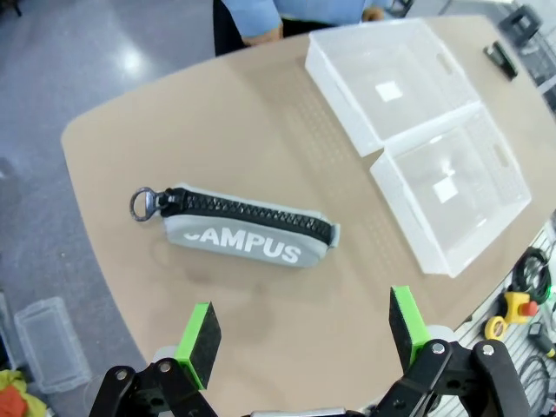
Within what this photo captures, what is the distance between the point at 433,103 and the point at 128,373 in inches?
25.65

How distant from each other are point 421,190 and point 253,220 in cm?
32.2

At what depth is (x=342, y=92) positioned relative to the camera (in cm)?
43.4

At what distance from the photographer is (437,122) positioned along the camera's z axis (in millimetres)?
456

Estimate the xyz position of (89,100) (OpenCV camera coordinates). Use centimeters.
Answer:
(-96.8, -57.7, 133.3)

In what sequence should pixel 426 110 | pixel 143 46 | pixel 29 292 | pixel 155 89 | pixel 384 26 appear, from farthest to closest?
pixel 143 46, pixel 29 292, pixel 426 110, pixel 384 26, pixel 155 89

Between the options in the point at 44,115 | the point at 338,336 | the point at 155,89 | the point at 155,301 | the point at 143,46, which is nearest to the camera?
the point at 155,301

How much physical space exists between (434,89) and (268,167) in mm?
404

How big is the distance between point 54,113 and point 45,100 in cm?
12.8

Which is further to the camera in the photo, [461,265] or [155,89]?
[155,89]

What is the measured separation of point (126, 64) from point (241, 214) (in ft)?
5.099

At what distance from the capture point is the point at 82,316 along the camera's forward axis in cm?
109.4

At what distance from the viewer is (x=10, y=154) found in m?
1.179

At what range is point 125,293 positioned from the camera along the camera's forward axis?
37.8 centimetres

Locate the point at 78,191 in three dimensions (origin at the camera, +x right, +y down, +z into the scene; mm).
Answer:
(-292, -32, 393)

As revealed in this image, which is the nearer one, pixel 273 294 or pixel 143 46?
pixel 273 294

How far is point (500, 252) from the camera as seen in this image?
52.2cm

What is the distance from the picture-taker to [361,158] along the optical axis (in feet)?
1.624

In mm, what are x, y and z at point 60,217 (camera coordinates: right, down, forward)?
(-982, 18, 1174)

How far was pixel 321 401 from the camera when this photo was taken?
395mm

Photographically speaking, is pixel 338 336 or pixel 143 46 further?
pixel 143 46

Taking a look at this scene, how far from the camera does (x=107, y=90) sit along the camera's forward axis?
4.474ft

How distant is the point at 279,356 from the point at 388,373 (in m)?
0.177
